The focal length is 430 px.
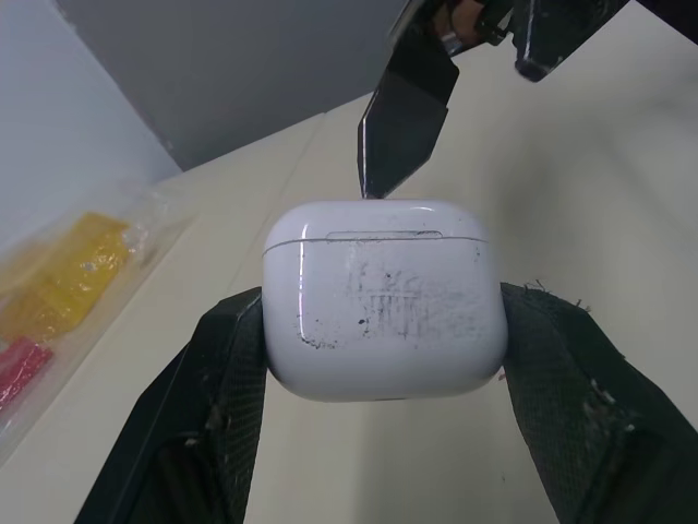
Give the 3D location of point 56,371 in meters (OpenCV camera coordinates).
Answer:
(-0.283, 0.106, 0.410)

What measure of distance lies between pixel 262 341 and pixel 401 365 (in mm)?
29

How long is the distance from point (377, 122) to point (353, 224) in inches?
2.90

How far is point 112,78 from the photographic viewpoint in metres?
0.800

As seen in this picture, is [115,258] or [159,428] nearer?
[159,428]

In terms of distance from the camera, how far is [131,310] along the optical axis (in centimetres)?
43.7

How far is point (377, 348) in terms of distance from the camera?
81 mm

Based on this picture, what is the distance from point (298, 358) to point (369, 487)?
0.124 metres

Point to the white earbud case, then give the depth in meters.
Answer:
(382,311), 0.082 meters

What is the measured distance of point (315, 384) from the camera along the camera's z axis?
83 mm

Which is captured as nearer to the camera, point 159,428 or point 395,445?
point 159,428

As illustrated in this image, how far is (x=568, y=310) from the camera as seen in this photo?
0.077 meters

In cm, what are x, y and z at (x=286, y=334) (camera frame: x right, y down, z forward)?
(-1.2, 1.4, 8.3)

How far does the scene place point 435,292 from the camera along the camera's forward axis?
84mm

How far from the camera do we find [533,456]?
7.9 centimetres

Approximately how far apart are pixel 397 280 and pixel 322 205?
24mm

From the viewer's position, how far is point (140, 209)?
518mm
